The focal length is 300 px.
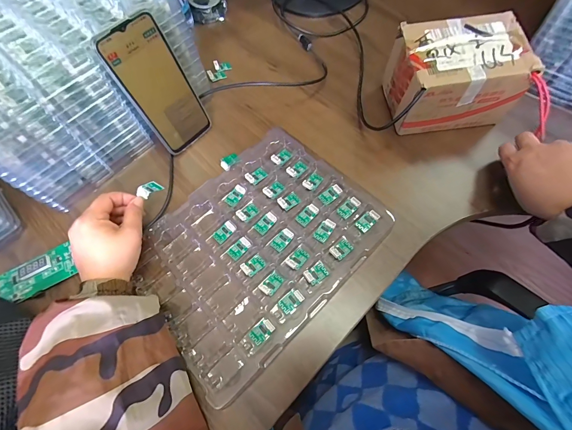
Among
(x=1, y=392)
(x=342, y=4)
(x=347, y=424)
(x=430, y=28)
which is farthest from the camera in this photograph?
(x=342, y=4)

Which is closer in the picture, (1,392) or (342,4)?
(1,392)

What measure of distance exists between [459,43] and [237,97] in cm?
30.8

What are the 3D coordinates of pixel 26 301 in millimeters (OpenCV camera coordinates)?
(-305, 102, 353)

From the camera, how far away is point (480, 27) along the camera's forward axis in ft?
1.21

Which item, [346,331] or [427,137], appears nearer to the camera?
[346,331]

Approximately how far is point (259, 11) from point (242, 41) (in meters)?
0.09

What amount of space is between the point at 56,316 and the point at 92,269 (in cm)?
5.1

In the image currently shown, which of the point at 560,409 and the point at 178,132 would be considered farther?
the point at 178,132

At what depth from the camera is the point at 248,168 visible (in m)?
0.40

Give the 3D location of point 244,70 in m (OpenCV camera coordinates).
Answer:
(-0.069, -0.242, 0.503)

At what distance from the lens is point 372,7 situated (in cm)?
53.7

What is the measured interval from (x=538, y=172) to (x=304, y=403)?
0.36 metres

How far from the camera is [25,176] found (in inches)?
13.89

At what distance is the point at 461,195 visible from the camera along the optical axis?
0.40 meters

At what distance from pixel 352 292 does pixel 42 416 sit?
297 millimetres

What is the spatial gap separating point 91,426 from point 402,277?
501 mm

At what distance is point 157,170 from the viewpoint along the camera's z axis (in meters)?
0.43

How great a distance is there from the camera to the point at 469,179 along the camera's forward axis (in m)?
0.41

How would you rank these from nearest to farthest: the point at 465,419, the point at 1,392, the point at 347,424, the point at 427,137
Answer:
the point at 465,419, the point at 347,424, the point at 1,392, the point at 427,137

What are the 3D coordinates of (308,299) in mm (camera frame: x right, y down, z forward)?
(25, 94, 335)

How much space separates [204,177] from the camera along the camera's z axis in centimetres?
42.1

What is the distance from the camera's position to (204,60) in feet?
1.65
